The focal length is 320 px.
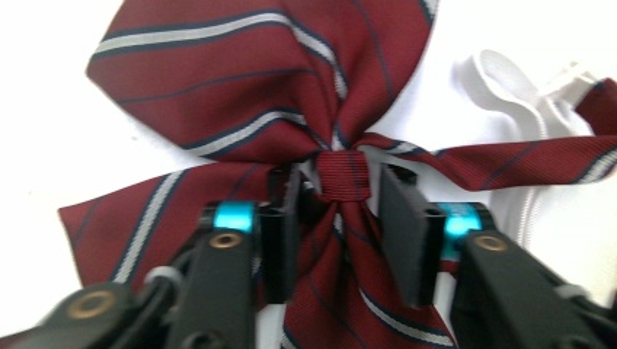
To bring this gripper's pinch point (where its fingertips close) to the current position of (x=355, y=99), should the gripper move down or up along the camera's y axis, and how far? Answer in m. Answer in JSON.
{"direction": "up", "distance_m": 0.028}

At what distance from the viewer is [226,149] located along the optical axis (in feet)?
0.305

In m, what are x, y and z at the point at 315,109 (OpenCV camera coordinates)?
(0.002, -0.018, 0.087)

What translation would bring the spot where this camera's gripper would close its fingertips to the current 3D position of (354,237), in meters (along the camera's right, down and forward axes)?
(0.003, 0.010, -0.026)

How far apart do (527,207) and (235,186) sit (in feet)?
0.281

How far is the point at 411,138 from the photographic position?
11.1 centimetres

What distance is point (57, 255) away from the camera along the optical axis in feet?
0.367

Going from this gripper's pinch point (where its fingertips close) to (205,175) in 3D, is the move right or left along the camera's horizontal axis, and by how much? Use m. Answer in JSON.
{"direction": "left", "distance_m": 0.040}

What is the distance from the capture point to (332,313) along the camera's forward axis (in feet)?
0.292

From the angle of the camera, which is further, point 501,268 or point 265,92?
point 265,92

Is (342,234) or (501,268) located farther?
(342,234)

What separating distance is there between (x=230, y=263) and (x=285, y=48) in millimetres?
65

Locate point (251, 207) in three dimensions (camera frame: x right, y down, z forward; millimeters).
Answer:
(-14, 8, 78)

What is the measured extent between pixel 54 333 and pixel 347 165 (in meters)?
0.068

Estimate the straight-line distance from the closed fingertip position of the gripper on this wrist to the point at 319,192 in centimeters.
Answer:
2.3

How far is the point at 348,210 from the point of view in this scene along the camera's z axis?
8.8cm

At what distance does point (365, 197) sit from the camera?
0.288ft

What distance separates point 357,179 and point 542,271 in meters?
0.045

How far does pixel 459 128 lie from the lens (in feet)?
0.363

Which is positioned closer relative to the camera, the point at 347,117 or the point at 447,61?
the point at 347,117

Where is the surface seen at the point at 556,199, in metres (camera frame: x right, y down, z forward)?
(0.088, 0.009, 0.111)

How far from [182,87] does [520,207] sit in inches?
4.27

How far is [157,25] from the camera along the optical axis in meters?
0.100

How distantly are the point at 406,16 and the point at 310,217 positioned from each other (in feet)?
0.219

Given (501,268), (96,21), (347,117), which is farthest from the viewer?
(96,21)

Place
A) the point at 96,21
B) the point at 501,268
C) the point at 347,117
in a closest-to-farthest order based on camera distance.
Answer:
the point at 501,268, the point at 347,117, the point at 96,21

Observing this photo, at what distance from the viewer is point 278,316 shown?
9.6cm
